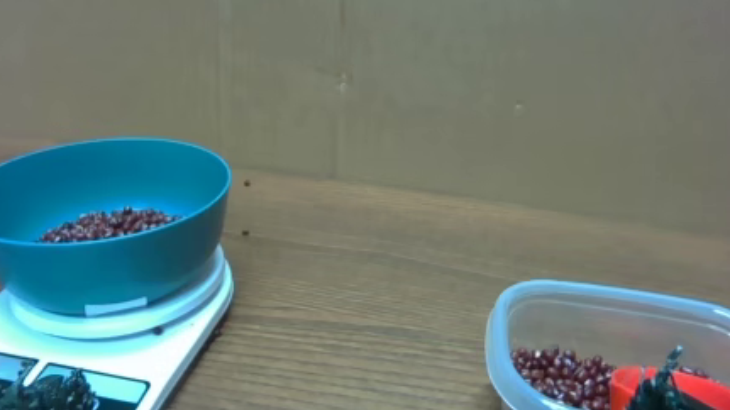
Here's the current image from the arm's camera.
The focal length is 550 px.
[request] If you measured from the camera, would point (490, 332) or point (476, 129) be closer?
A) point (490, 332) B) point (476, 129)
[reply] A)
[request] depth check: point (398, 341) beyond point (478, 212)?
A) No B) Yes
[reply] A)
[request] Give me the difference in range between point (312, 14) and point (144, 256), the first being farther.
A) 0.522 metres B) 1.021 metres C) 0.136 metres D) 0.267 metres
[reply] D)
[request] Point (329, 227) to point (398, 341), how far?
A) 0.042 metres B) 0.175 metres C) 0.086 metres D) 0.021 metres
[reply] B)
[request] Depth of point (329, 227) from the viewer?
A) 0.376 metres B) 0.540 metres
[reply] B)
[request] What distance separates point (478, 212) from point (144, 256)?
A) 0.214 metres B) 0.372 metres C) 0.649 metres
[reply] B)
